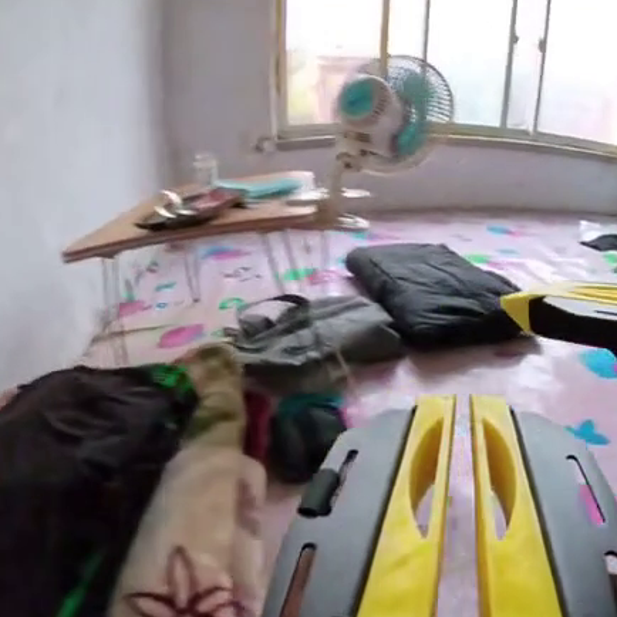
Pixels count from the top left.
| measured depth of pixel (x=391, y=259) | 1.30 m |
| measured depth of pixel (x=310, y=263) | 1.74 m |
| measured depth of pixel (x=300, y=285) | 1.53 m |
| measured depth of pixel (x=583, y=548) | 0.05 m |
